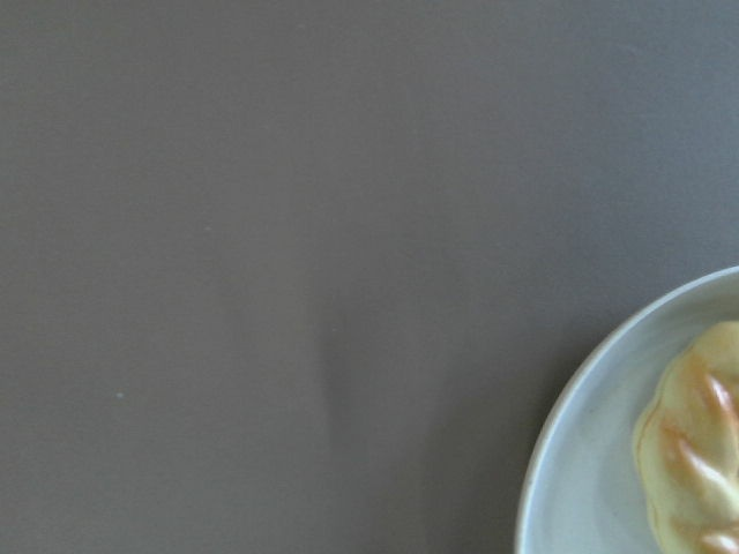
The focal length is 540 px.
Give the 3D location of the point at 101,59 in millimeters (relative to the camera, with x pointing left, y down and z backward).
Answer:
(111, -91, -220)

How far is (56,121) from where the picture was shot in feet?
0.715

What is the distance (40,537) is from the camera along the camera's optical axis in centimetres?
21.1

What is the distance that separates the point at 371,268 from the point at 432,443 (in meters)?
0.078

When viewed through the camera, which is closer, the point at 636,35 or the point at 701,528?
the point at 701,528

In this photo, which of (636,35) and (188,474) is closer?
(188,474)

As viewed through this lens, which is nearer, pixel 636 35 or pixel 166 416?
pixel 166 416

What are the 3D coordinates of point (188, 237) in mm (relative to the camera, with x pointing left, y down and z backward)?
(74, -18, -220)

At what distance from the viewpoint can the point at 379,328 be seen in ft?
0.736

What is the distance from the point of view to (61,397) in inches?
8.43

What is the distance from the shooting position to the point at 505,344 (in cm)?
22.8

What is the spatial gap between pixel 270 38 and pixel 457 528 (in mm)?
219

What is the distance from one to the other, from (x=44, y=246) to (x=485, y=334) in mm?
184

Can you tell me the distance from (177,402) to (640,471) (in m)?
0.191

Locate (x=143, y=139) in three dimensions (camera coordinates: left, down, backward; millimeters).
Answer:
(93, -58, -220)

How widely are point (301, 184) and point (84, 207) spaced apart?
0.088 m

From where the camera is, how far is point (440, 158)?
0.229 m

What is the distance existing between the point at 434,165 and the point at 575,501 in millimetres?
150

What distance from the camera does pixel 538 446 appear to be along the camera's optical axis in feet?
0.721

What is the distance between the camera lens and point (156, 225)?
0.219m

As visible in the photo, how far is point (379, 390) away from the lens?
0.223m
